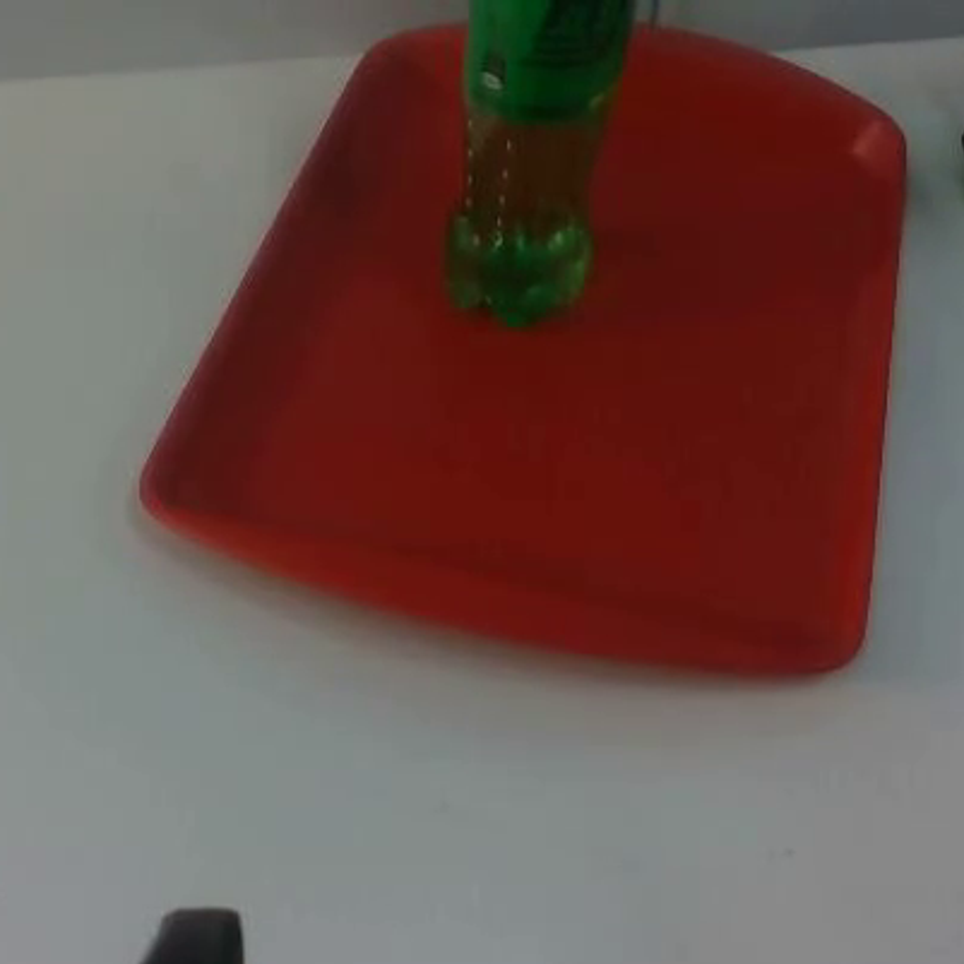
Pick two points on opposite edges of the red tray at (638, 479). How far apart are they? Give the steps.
Physical size ~ 26.0 cm
Edges: (234, 301), (887, 370)
Apparent size = sqrt((887 - 234)**2 + (370 - 301)**2) = 657 px
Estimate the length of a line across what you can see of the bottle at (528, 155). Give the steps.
Physical size ~ 4.8 cm
Edges: (467, 147), (593, 165)
Apparent size = sqrt((593 - 467)**2 + (165 - 147)**2) = 127 px
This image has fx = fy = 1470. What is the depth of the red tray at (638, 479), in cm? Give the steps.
Distance = focal length * physical size / apparent size = 1470 * 26.0 / 657 = 58.2 cm
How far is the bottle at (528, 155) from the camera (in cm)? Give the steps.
Distance = focal length * physical size / apparent size = 1470 * 4.8 / 127 = 55.6 cm
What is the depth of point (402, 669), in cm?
49.8
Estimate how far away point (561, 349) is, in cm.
59.8
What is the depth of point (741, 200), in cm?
66.2
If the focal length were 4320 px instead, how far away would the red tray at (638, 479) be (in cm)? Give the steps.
Distance = focal length * physical size / apparent size = 4320 * 26.0 / 657 = 171.0 cm
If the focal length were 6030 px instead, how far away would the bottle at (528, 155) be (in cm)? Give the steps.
Distance = focal length * physical size / apparent size = 6030 * 4.8 / 127 = 227.9 cm
